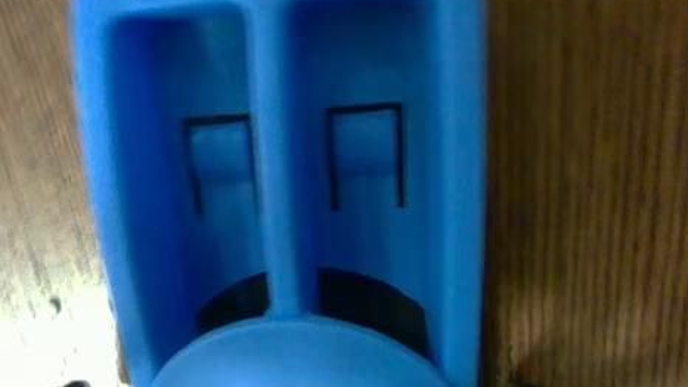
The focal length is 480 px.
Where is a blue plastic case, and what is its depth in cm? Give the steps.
Pixel: (282, 81)
Endpoints: (99, 231), (482, 231)
Apparent size = 482 − 99 = 383 px
True size ≈ 5.2 cm
Distance from the camera = focal length × true size ÷ apparent size = 480 × 5.2 ÷ 383 = 6.5 cm
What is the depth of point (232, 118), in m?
0.072
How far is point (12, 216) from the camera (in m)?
0.094
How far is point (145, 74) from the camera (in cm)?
6.9
